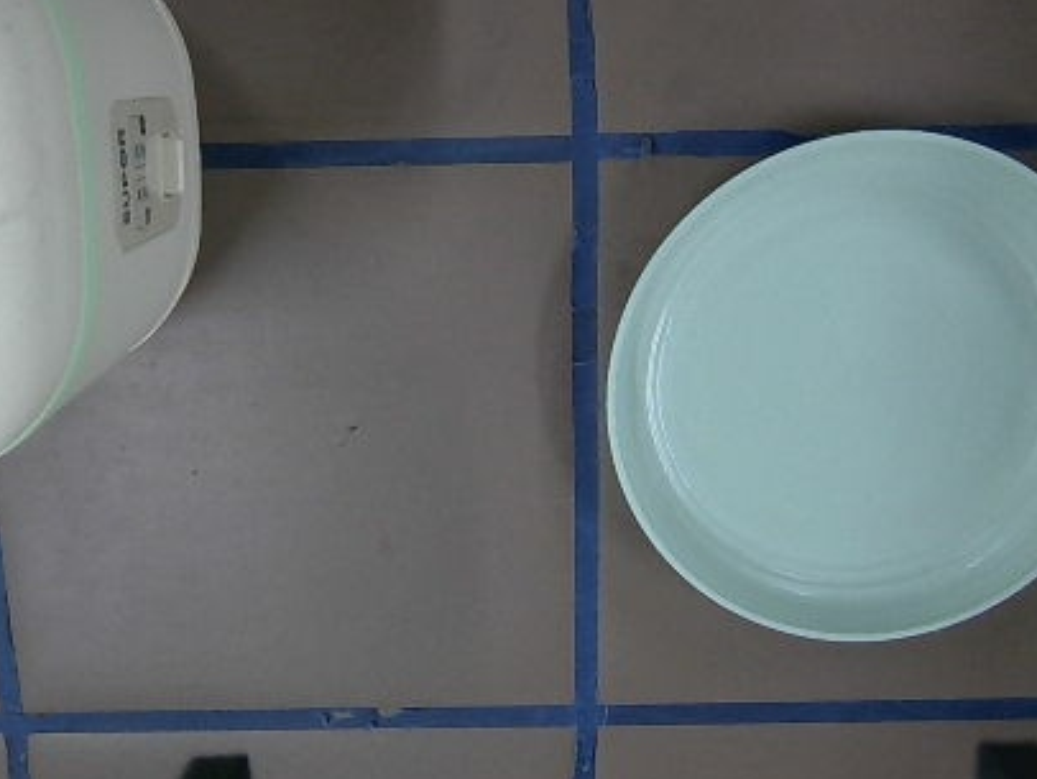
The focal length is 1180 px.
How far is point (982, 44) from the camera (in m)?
0.440
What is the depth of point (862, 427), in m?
0.465
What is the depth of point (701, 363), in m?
0.456
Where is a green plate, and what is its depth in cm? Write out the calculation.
Position in the image: (874, 363)
Endpoints: (873, 134), (873, 639)
Size in pixels = 639 - 134 = 505 px
True size ≈ 20.0 cm
Distance from the camera = focal length · true size / size in pixels = 1180 · 20.0 / 505 = 46.7 cm
